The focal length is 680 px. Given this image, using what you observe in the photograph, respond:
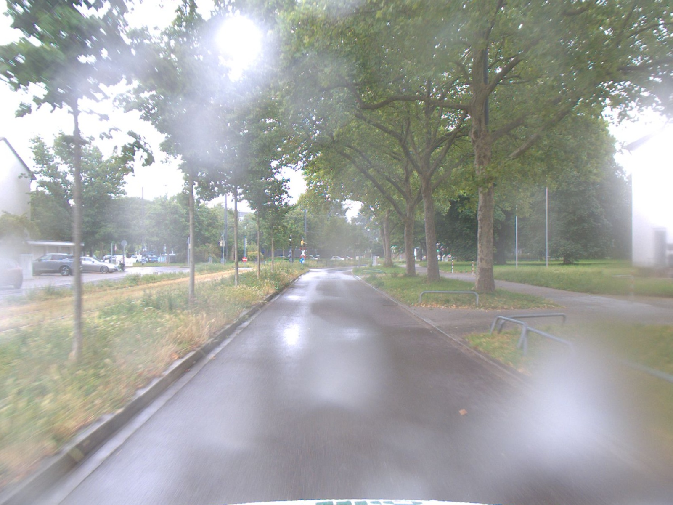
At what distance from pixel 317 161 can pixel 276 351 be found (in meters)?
31.7

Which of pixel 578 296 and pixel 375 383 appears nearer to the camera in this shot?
pixel 375 383

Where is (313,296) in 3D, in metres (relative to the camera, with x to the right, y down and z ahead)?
(-0.84, 1.54, 25.22)

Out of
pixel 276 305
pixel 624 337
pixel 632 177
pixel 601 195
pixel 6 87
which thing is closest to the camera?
pixel 6 87

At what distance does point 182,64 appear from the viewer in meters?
8.53

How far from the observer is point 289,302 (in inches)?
847

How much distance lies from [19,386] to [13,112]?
11.0 ft

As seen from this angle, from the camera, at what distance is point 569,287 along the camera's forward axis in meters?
27.0

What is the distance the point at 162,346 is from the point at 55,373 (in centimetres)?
189

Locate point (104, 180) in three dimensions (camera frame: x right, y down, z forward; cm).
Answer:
(-2328, -686, 6797)

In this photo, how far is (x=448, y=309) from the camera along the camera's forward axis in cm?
1900

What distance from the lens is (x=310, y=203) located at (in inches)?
2708

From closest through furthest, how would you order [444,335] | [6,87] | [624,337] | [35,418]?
[35,418] → [6,87] → [624,337] → [444,335]

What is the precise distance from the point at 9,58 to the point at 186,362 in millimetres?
4215

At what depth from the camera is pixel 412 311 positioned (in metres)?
19.0

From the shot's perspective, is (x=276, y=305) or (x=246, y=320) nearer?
(x=246, y=320)

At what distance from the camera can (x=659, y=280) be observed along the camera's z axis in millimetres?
26340

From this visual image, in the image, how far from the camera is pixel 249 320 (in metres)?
14.2

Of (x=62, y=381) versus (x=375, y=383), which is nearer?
(x=62, y=381)

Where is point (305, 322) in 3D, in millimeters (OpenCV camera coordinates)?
(-706, 1502, 15289)

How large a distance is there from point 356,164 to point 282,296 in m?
15.2

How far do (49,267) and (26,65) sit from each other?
159 feet

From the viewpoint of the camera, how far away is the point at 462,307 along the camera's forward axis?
19.7 m
